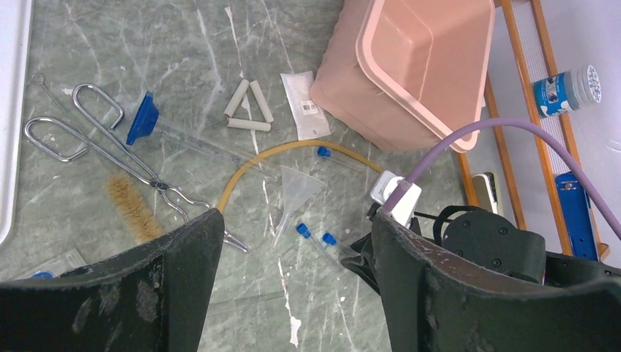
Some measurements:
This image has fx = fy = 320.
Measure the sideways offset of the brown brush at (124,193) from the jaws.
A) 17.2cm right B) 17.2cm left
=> B
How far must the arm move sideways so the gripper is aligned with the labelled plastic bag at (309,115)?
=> 0.3cm right
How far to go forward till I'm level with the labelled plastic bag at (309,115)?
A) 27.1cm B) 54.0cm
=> A
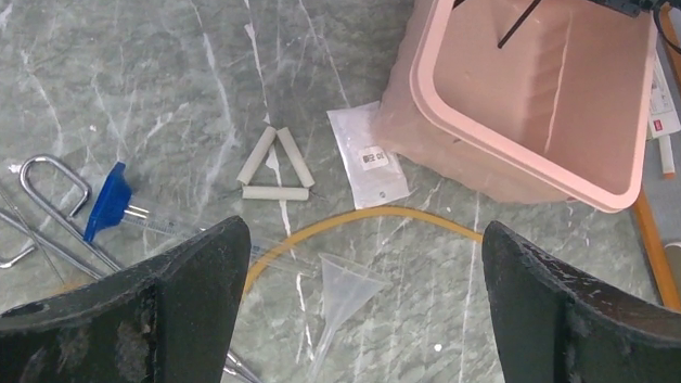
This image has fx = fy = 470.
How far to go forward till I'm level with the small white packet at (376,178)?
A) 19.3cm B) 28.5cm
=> A
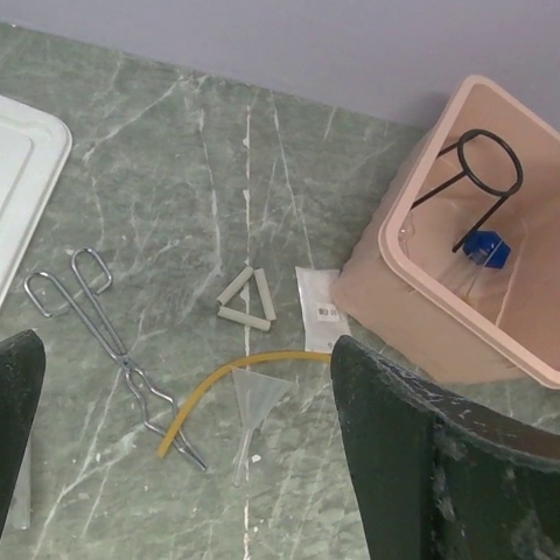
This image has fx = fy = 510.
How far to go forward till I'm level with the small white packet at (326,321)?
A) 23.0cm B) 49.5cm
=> A
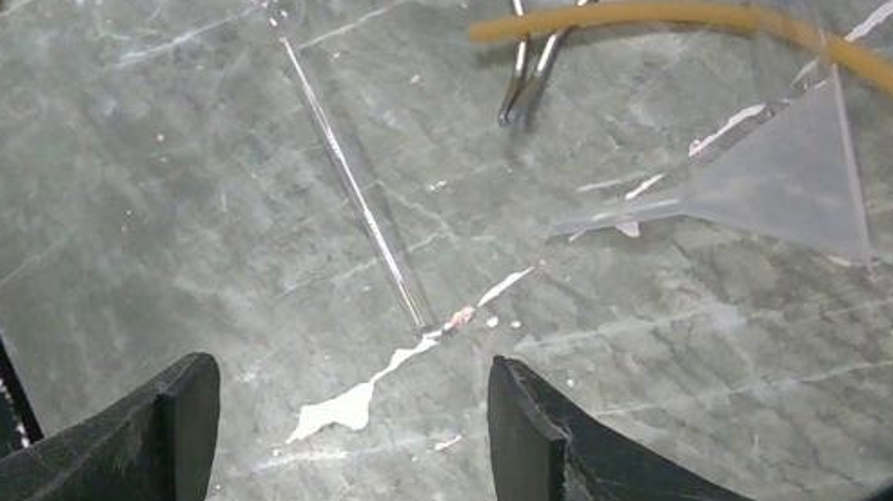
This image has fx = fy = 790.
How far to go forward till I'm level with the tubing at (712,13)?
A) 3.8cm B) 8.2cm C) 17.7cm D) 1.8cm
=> C
